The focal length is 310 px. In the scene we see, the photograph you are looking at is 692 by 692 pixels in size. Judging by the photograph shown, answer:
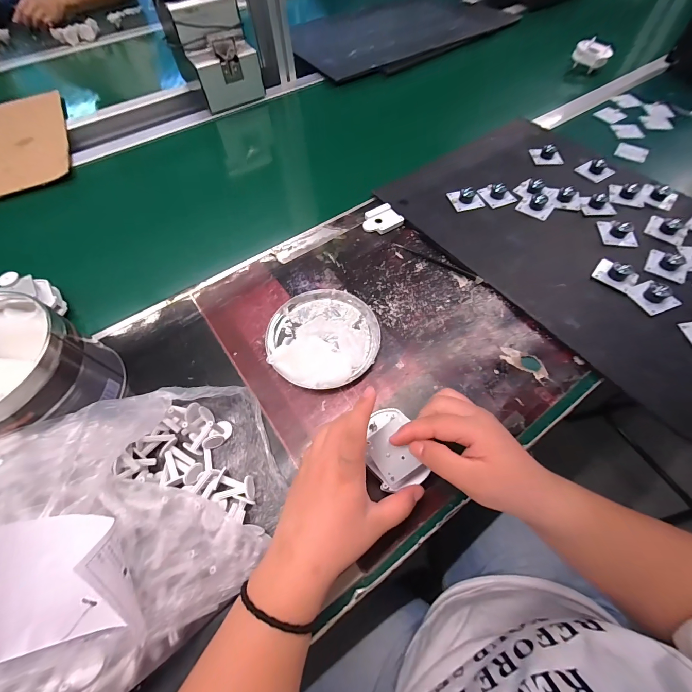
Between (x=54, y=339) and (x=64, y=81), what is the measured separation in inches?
61.51

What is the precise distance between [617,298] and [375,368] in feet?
1.015

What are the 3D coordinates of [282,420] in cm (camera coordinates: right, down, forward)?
(-6.6, 7.8, 32.6)

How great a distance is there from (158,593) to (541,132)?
0.840m

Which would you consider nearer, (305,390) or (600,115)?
(305,390)

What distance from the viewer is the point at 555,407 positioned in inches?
12.84

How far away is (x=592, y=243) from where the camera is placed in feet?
1.414

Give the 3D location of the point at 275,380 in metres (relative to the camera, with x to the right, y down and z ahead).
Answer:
(-0.078, 0.038, 0.348)

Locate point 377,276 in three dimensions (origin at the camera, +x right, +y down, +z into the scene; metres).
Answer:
(0.042, -0.092, 0.416)

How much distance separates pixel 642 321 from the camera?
1.199 ft

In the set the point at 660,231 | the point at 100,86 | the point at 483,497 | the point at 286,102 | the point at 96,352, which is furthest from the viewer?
the point at 100,86

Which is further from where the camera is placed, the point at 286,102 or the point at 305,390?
the point at 286,102

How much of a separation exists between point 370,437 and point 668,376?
332 millimetres

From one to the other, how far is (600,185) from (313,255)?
1.518 ft

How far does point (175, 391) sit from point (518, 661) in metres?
0.332

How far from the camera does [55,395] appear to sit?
0.898ft

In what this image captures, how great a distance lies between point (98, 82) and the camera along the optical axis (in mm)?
1238

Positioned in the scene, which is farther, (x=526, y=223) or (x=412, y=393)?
(x=526, y=223)

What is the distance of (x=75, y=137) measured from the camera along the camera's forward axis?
622 millimetres

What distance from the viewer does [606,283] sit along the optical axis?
1.275 feet

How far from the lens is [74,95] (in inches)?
48.21

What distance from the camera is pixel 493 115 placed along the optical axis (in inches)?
32.60

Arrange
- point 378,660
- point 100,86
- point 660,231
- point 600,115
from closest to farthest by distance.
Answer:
point 378,660
point 660,231
point 600,115
point 100,86
